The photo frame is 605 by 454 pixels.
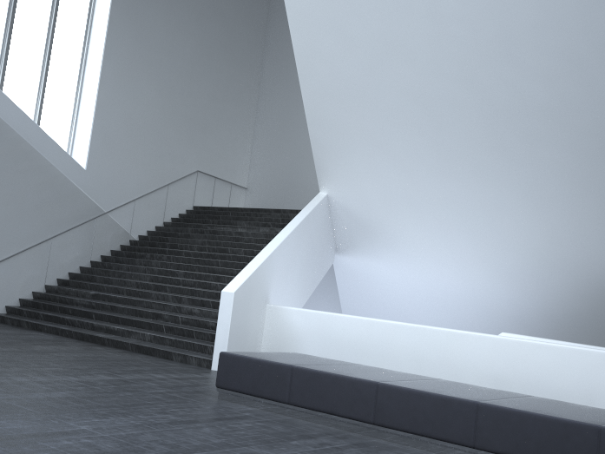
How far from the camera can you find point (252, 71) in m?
26.6

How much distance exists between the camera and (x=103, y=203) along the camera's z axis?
19.7 m

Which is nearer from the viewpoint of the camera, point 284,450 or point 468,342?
point 284,450

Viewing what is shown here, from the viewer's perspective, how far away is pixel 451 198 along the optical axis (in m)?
15.0

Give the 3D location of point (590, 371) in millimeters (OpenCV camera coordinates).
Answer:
(3905, 1963, 10409)

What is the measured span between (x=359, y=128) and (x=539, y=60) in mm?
4791

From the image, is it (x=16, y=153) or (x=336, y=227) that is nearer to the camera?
(x=16, y=153)

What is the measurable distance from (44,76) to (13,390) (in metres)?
11.4

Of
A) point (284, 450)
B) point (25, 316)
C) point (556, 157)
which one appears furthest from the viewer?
point (25, 316)

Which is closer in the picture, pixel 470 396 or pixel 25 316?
pixel 470 396

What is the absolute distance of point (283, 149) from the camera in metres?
26.1

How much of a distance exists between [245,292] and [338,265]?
7.56 meters

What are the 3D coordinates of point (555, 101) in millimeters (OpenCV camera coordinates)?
(3852, -1912, 11562)

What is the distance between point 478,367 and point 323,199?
7.18 meters

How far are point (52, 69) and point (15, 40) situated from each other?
132 centimetres

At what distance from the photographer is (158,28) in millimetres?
21281

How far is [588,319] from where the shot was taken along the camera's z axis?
14.8 meters

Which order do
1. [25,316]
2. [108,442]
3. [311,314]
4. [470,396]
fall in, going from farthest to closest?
[25,316]
[311,314]
[470,396]
[108,442]

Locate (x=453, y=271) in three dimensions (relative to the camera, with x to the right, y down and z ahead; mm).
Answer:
(3296, 964, 16761)

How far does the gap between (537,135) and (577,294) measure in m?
3.77

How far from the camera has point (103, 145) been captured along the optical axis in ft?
64.1

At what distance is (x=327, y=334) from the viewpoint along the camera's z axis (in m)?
13.2

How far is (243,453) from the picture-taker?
21.8 feet
